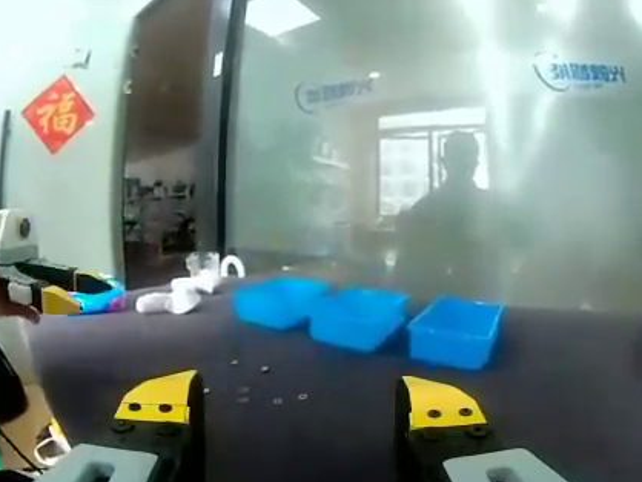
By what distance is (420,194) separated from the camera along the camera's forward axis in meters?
0.715

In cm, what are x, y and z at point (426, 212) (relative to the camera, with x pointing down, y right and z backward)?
(-6.3, 24.0, -71.2)

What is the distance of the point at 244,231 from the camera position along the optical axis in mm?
1022

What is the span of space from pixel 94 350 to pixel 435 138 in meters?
0.772

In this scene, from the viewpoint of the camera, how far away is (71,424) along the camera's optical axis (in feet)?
0.667

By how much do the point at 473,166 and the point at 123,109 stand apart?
178.8 centimetres

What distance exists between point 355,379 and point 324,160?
0.607 m

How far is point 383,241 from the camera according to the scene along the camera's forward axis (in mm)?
775

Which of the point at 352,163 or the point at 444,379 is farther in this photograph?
the point at 352,163

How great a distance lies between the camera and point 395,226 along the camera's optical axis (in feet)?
2.479

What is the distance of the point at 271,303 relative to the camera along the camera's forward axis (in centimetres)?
54.2

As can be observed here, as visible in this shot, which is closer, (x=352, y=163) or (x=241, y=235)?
(x=352, y=163)

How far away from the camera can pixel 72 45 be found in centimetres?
115.4

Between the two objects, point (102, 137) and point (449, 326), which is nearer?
point (449, 326)

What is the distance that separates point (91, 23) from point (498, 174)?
2.108m

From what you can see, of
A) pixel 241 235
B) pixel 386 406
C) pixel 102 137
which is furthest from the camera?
pixel 102 137

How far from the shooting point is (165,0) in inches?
50.62

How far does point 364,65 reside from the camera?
2.447 ft

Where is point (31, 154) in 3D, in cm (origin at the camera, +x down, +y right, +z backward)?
(-41.9, -145.6, -110.7)

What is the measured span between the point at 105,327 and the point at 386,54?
862 mm

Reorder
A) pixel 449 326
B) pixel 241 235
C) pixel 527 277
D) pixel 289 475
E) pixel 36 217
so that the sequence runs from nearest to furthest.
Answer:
pixel 289 475, pixel 449 326, pixel 527 277, pixel 241 235, pixel 36 217

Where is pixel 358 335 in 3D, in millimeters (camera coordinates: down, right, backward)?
(137, 55, -457)

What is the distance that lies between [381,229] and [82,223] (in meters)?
1.540
